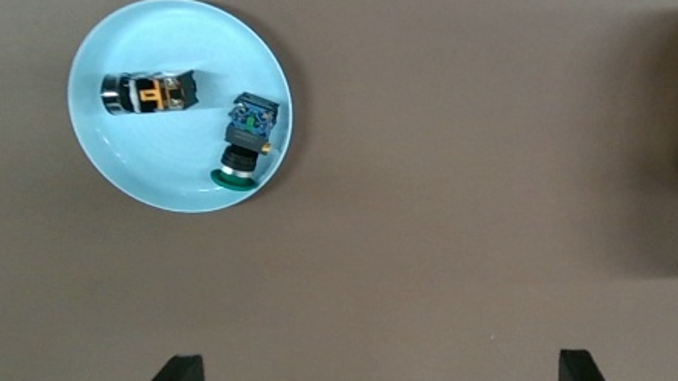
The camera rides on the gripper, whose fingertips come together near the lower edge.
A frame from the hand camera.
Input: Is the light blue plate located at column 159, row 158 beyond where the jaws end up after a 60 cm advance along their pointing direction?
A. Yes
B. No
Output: B.
